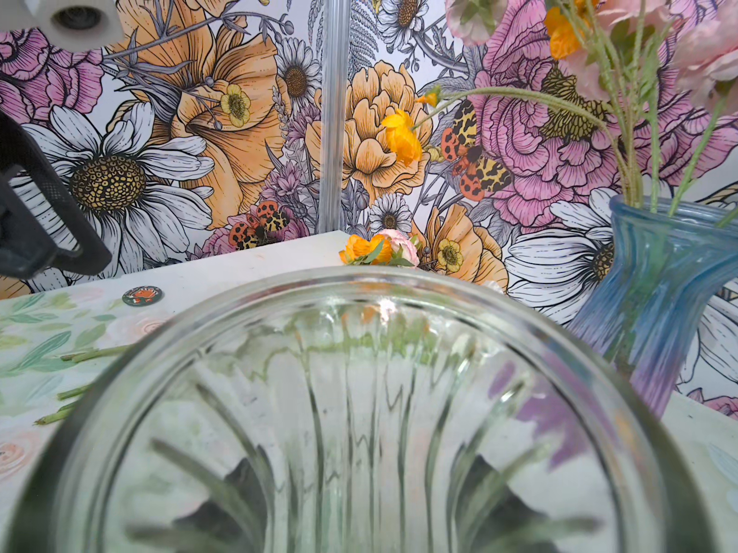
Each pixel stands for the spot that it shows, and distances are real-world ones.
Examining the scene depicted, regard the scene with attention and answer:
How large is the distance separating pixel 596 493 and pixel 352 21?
2.691 feet

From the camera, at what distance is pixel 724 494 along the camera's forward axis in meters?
0.285

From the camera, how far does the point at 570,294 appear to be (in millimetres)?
491

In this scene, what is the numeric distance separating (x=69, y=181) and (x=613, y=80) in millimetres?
693

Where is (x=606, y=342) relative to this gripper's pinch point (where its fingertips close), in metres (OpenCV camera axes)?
(0.206, -0.002, 0.175)

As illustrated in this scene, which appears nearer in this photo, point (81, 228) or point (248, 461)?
point (248, 461)

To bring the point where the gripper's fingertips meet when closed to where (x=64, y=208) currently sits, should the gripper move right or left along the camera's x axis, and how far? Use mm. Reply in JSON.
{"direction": "left", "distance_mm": 166}

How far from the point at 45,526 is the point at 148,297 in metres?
0.479

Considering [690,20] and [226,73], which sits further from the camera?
[226,73]

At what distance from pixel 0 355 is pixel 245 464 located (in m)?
0.454

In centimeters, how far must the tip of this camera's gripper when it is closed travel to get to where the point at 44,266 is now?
12.6

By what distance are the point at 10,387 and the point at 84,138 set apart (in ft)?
1.151

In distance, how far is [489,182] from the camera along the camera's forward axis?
0.545m

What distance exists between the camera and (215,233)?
0.659 metres

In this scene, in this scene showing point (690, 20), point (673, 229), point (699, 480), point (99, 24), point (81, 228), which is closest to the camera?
point (99, 24)

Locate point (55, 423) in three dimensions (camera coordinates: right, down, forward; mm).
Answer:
(-289, 126, 272)

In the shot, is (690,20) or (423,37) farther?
(423,37)

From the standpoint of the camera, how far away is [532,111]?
1.576 ft

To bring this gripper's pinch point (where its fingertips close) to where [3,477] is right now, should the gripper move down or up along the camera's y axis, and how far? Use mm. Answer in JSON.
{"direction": "down", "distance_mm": 92}

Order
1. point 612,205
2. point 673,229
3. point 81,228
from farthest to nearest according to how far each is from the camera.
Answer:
point 612,205 > point 673,229 > point 81,228

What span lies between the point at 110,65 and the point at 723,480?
0.885 metres

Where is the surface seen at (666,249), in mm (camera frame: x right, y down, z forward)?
(199, -16, 212)

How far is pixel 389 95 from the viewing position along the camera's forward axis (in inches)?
25.69

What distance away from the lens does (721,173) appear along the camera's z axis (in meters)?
0.364

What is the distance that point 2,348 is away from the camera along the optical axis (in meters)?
0.344

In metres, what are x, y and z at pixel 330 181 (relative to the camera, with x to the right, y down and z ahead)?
(-0.102, -0.224, 0.807)

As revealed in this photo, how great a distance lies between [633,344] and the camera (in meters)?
0.253
